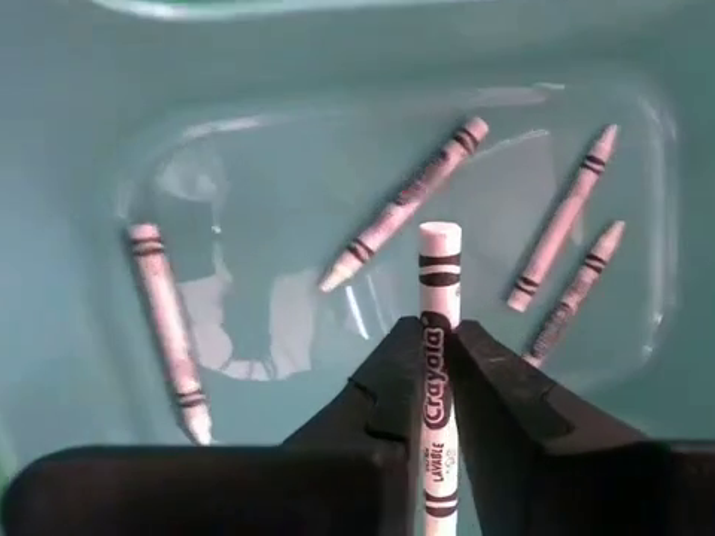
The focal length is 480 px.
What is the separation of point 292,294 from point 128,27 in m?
0.11

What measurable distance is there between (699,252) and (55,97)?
0.804ft

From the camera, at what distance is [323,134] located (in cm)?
18.8

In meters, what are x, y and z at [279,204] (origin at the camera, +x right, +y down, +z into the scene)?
(-0.030, -0.025, 0.191)

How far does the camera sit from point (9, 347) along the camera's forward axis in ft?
0.41

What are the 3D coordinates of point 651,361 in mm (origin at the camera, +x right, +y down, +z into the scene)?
(146, 46, 227)

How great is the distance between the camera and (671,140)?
0.21 metres

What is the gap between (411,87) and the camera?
7.29 inches

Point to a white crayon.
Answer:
(434, 371)

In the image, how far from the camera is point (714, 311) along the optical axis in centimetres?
20.5

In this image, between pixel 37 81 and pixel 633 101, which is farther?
pixel 633 101

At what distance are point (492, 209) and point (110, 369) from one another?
6.42 inches

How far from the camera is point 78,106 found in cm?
12.4

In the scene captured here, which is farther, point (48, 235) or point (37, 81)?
point (48, 235)

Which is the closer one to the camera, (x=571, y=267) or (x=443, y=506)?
(x=443, y=506)

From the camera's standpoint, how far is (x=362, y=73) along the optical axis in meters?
0.17

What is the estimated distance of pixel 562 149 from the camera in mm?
207
